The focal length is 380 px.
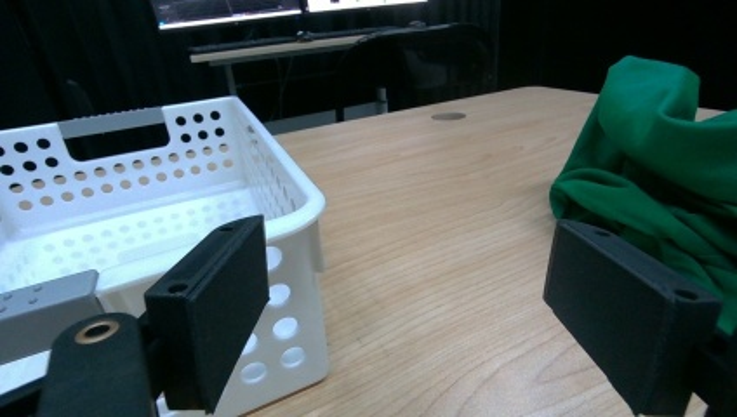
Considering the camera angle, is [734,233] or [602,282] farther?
[734,233]

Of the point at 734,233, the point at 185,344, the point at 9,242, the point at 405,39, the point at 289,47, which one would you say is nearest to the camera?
the point at 185,344

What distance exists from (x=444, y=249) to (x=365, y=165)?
0.175 metres

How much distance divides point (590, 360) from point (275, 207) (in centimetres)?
16.9

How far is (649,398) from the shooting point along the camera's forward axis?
0.062m

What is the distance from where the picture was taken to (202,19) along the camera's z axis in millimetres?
1734

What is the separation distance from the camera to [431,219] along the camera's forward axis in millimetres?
277

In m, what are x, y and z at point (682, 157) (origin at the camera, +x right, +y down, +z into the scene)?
(0.149, -0.025, 0.178)

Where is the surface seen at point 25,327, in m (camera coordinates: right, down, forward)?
(-0.080, 0.028, 0.087)

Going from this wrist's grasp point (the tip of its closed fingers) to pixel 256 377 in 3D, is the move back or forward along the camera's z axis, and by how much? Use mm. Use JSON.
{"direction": "forward", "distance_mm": 27}

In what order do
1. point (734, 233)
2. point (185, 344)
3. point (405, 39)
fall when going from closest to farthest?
point (185, 344) < point (734, 233) < point (405, 39)

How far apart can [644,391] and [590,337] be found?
0.051 feet

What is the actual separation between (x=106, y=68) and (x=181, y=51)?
316 millimetres

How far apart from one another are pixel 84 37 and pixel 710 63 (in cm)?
219.7

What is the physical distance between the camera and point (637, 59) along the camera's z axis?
0.236 m

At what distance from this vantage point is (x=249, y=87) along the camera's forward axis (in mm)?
1893

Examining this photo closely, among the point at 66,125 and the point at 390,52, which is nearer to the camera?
the point at 66,125

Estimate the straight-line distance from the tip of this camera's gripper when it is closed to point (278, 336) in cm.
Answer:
6.3

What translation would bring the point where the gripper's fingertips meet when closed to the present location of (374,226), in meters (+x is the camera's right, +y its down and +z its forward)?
(-0.005, 0.005, 0.162)

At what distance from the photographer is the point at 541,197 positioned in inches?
11.60

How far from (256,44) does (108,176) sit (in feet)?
4.429

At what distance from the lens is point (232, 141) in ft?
1.170

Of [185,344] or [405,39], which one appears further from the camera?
[405,39]

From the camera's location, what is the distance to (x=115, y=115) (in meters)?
0.324

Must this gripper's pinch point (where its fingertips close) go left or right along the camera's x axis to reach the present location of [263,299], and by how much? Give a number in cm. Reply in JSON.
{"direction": "left", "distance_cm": 3.4}

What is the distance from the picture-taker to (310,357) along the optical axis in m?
0.148

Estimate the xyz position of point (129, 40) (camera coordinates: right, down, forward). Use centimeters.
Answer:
(-103.5, -72.9, 161.9)
